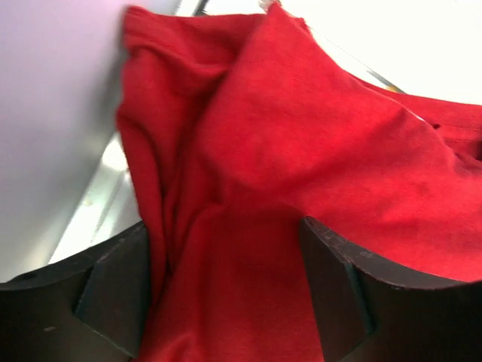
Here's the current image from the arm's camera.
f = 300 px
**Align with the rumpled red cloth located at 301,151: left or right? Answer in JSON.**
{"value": "right"}

